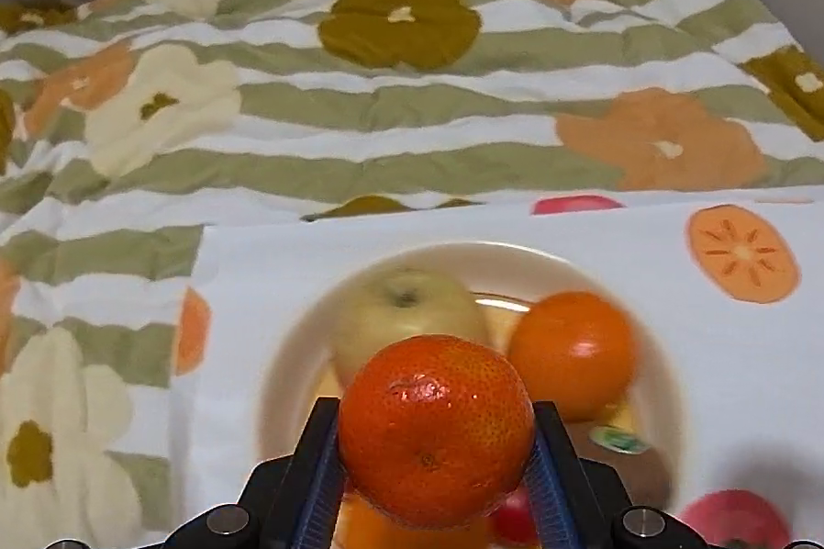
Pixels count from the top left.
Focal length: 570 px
Question: Not the length, the width: how wide is the tangerine at (438, 415) (centimeters)? Answer in JSON.
Answer: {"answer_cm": 3.7}

Question: Compute the depth of the green-striped flowered quilt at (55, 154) in camera coordinates. Measure in centimeters. Answer in JSON.
Answer: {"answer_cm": 68.0}

